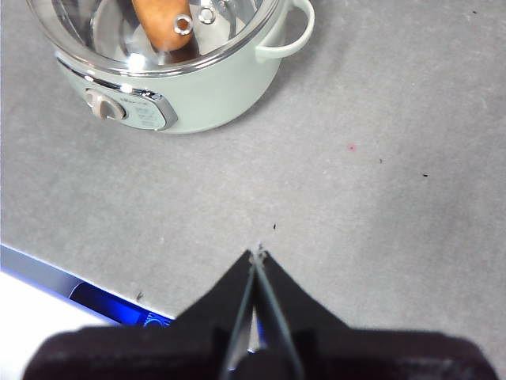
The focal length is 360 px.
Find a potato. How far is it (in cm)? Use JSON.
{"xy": [159, 22], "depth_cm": 36.0}
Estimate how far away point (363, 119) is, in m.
0.43
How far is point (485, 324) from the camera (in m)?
0.38
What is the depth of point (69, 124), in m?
0.43
